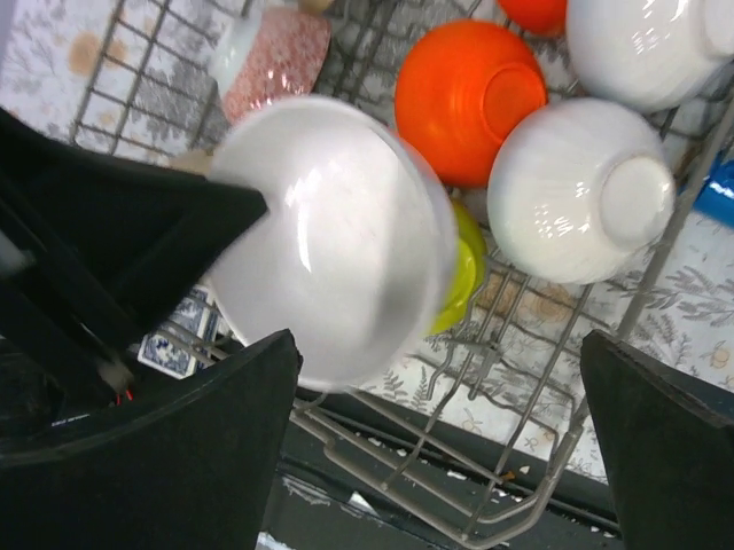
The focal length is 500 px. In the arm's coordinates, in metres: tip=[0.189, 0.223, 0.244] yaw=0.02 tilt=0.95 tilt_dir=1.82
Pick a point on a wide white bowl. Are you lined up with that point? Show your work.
Wide white bowl: pixel (649, 46)
Going straight down, the gripper lands at: (537, 315)
Error right in the picture ≈ 0.074 m
Error up in the picture ≈ 0.151 m
Picture right, in the arm's axes = (cos(yaw), sin(yaw)) = (cos(0.02), sin(0.02)) = (1.000, 0.020)
Picture up, in the arm's axes = (-sin(yaw), cos(yaw)) = (-0.020, 1.000)
Move = error right · picture right + error up · picture up = 0.074 · (1.000, 0.020) + 0.151 · (-0.020, 1.000) = (0.071, 0.152) m
Target = tip + move = (0.189, 0.223) + (0.071, 0.152) = (0.260, 0.375) m
Length of the move = √(0.071² + 0.152²) = 0.168 m
Lined up (within 0.02 m)? 0.168 ≥ 0.02, so no
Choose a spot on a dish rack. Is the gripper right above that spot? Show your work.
Dish rack: pixel (373, 39)
Going straight down, the gripper lands at: (537, 315)
Error right in the picture ≈ -0.135 m
Error up in the picture ≈ 0.235 m
Picture right, in the arm's axes = (cos(yaw), sin(yaw)) = (cos(0.02), sin(0.02)) = (1.000, 0.020)
Picture up, in the arm's axes = (-sin(yaw), cos(yaw)) = (-0.020, 1.000)
Move = error right · picture right + error up · picture up = -0.135 · (1.000, 0.020) + 0.235 · (-0.020, 1.000) = (-0.140, 0.232) m
Target = tip + move = (0.189, 0.223) + (-0.140, 0.232) = (0.049, 0.455) m
Length of the move = √((-0.140)² + 0.232²) = 0.271 m
Lined up (within 0.02 m)? 0.271 ≥ 0.02, so no
